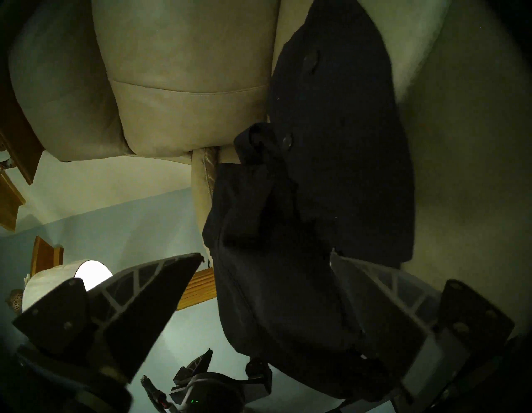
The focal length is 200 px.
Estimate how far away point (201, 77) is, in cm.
34.6
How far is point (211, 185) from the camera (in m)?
0.43
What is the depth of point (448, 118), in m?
0.11
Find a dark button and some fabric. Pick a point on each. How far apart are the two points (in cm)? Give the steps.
Dark button: at (311, 60), depth: about 18.4 cm
Fabric: at (322, 181), depth: about 19.9 cm
Difference across the image: about 11.8 cm
Depth difference = 19.9 - 18.4 = 1.5 cm
Distance = sqrt(difference across the image^2 + depth difference^2) = sqrt(11.8^2 + 1.5^2) = 11.9 cm
